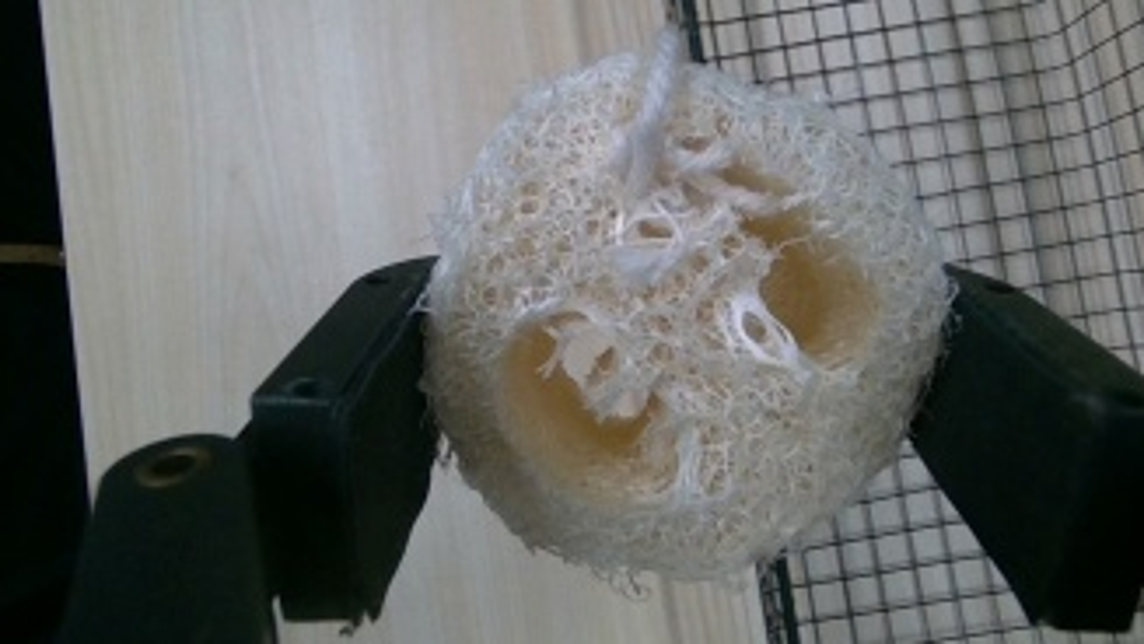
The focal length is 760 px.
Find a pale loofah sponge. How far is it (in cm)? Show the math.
Pixel: (687, 302)
Edges: (573, 558), (768, 93)
Size in pixels = √((768 − 573)² + (558 − 93)²) = 504 px
Actual size ≈ 5.5 cm
Depth = focal length × actual size ÷ size in pixels = 760 × 5.5 ÷ 504 = 8.3 cm
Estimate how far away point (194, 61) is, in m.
0.297
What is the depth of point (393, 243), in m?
0.288
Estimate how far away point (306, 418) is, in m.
0.066
